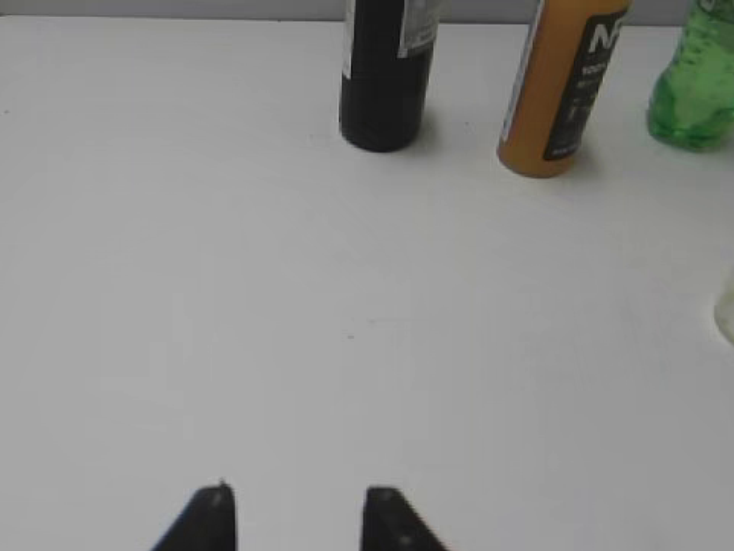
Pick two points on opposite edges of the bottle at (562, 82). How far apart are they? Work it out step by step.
Real size ≈ 5.1 cm
Endpoints: (519, 67), (596, 94)
Size in pixels = √((596 − 519)² + (94 − 67)²) = 82 px
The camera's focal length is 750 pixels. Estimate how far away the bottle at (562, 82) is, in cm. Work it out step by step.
Depth = focal length × real size / size in pixels = 750 × 5.1 / 82 = 46.6 cm
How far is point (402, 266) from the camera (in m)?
0.476
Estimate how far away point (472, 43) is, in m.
0.647
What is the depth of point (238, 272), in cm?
47.1
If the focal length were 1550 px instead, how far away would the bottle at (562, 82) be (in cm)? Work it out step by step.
Depth = focal length × real size / size in pixels = 1550 × 5.1 / 82 = 96.4 cm
